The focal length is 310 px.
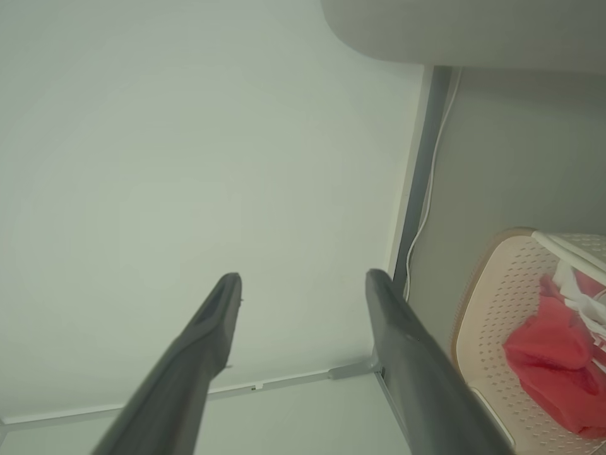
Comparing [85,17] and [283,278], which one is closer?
[85,17]

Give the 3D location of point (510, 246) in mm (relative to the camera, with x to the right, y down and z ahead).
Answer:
(264, 24, 398)

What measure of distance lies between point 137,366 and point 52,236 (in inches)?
16.24

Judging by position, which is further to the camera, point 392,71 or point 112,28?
point 392,71

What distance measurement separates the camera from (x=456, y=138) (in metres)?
0.696

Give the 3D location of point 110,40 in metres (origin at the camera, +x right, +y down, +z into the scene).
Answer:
(-0.330, -0.319, 0.546)

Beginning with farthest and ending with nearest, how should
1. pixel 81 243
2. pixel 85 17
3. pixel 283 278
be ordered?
pixel 283 278 → pixel 81 243 → pixel 85 17

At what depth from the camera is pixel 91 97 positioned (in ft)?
1.872

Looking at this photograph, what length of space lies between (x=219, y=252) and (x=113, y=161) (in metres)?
0.290

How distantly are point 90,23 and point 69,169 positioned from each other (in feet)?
0.848

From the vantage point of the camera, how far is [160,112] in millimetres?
611

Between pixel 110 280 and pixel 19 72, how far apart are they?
43.3 centimetres

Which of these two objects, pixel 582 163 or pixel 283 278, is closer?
pixel 582 163

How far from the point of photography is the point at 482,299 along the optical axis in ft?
1.482

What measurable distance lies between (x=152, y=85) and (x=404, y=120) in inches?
20.93

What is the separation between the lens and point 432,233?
791mm

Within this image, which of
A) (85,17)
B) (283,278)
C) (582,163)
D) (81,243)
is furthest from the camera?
(283,278)

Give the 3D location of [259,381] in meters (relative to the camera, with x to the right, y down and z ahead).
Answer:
(-0.139, 0.488, 0.957)

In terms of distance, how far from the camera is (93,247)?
68.0cm

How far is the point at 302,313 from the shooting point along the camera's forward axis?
35.02 inches

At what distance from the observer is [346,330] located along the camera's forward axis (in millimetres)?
959

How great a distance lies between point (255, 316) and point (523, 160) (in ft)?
2.295

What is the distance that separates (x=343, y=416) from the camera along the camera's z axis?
0.968 metres
